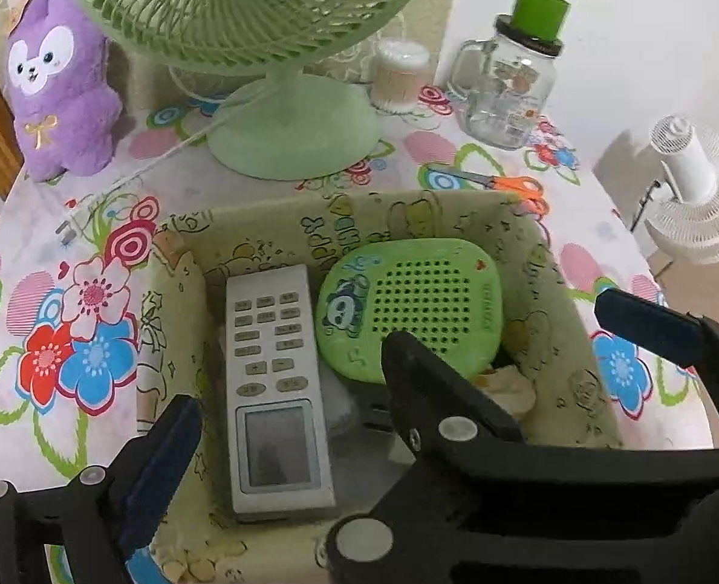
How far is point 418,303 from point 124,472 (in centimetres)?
13.9

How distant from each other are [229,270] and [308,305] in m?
0.050

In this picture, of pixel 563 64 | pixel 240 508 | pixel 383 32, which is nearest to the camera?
pixel 240 508

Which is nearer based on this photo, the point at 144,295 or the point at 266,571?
the point at 266,571

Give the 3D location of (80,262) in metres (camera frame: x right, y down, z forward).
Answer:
(-0.231, -0.026, 0.246)

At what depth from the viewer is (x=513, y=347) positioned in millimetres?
201

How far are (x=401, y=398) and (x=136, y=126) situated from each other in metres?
0.427

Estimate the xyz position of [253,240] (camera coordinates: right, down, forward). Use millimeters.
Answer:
(-52, -26, 177)

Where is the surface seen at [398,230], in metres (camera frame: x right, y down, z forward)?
(0.021, -0.033, 0.194)

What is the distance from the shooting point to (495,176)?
34.5cm

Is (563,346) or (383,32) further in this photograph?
(383,32)

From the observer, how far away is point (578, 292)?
286mm

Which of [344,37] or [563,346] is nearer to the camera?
[563,346]

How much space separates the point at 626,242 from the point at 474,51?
25.9 centimetres

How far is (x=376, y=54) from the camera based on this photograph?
0.335 m

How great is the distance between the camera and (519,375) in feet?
0.623

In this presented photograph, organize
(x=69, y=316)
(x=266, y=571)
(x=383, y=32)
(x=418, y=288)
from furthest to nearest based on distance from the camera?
(x=383, y=32) > (x=69, y=316) > (x=418, y=288) > (x=266, y=571)

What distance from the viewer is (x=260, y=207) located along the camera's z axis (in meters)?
0.164

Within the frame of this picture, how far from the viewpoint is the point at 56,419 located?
18.3 centimetres

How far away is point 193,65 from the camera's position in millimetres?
196

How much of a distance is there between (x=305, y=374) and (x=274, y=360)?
0.052 feet

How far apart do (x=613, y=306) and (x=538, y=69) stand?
277 millimetres

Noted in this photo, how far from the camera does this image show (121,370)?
209 millimetres
